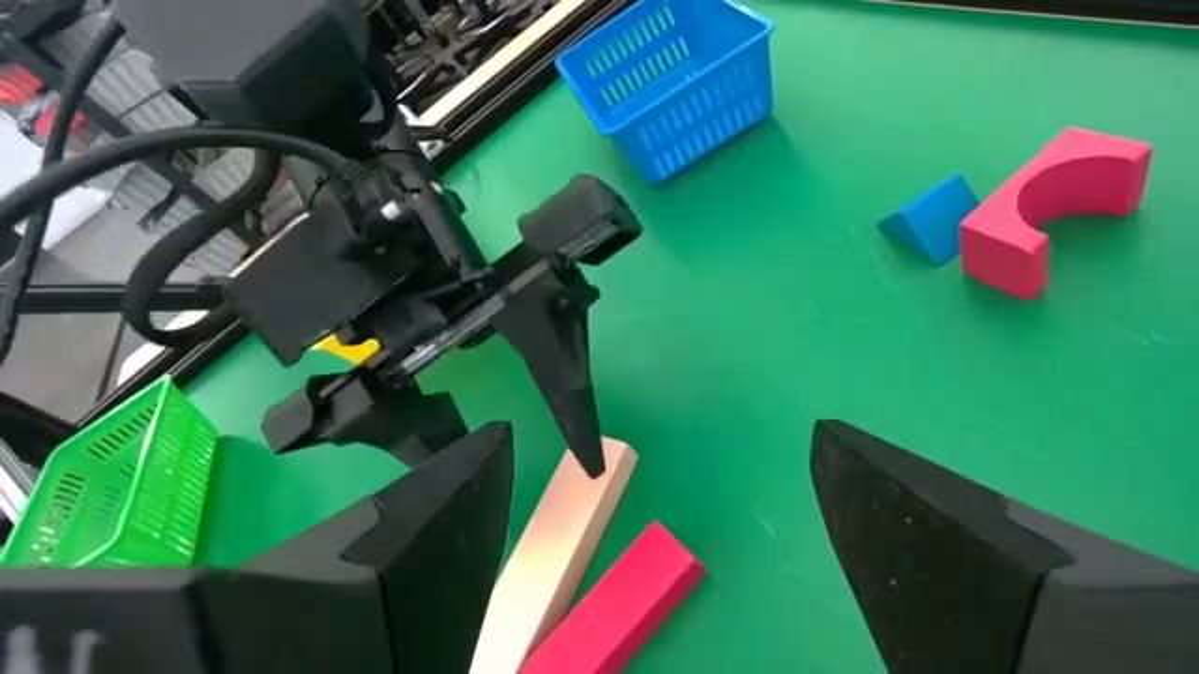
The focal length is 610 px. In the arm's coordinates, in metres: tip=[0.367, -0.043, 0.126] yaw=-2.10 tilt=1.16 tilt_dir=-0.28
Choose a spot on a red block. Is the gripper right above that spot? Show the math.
Red block: pixel (1083, 175)
Where the gripper would land: (837, 642)
Offset right in the picture ≈ 0.135 m
Offset up in the picture ≈ 0.143 m
Picture right, in the arm's axes = (cos(yaw), sin(yaw)) = (cos(-2.10), sin(-2.10)) = (-0.505, -0.863)
Picture up, in the arm's axes = (-sin(yaw), cos(yaw)) = (0.863, -0.505)
Move = offset right · picture right + offset up · picture up = 0.135 · (-0.505, -0.863) + 0.143 · (0.863, -0.505) = (0.055, -0.189) m
New position = tip + move = (0.367, -0.043) + (0.055, -0.189) = (0.422, -0.232) m
Length of the move = √(0.055² + (-0.189)²) = 0.197 m
Lined up (within 0.02 m)? 0.197 ≥ 0.02, so no
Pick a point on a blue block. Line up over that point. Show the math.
Blue block: pixel (926, 223)
Where the gripper would land: (837, 642)
Offset right in the picture ≈ 0.081 m
Offset up in the picture ≈ 0.156 m
Picture right, in the arm's axes = (cos(yaw), sin(yaw)) = (cos(-2.10), sin(-2.10)) = (-0.505, -0.863)
Picture up, in the arm's axes = (-sin(yaw), cos(yaw)) = (0.863, -0.505)
Move = offset right · picture right + offset up · picture up = 0.081 · (-0.505, -0.863) + 0.156 · (0.863, -0.505) = (0.094, -0.149) m
New position = tip + move = (0.367, -0.043) + (0.094, -0.149) = (0.461, -0.192) m
Length of the move = √(0.094² + (-0.149)²) = 0.176 m
Already lined up (within 0.02 m)? 0.176 ≥ 0.02, so no
